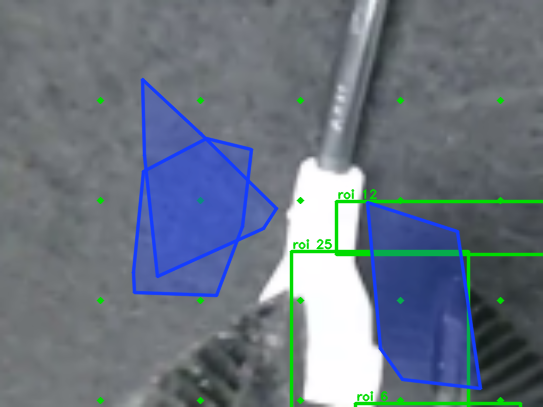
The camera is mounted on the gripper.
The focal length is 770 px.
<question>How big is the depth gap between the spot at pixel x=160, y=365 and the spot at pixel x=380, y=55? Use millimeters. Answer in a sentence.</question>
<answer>Compared with the spot at pixel x=380, y=55, the spot at pixel x=160, y=365 is farther from the lens by 34 millimeters.</answer>
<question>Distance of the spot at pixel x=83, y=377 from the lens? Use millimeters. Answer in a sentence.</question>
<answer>From the viewpoint of this photo, the spot at pixel x=83, y=377 is 142 millimeters away.</answer>
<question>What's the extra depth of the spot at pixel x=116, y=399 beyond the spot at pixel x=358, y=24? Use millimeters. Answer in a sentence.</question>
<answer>Behind the spot at pixel x=358, y=24, at a greater camera distance, sits the spot at pixel x=116, y=399, by 43 millimeters.</answer>
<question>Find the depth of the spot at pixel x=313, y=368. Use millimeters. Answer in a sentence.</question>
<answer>Looking through the camera, the spot at pixel x=313, y=368 is about 123 millimeters away.</answer>
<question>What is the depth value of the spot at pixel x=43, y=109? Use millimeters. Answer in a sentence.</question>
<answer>The range from the camera to the spot at pixel x=43, y=109 is 116 millimeters.</answer>
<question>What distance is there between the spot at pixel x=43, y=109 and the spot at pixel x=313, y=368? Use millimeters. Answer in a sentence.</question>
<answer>Going straight from the spot at pixel x=43, y=109 to the spot at pixel x=313, y=368 covers 57 millimeters.</answer>
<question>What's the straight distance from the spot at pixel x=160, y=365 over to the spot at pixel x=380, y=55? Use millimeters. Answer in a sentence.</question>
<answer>Measured in 3D, the distance from the spot at pixel x=160, y=365 to the spot at pixel x=380, y=55 is 69 millimeters.</answer>
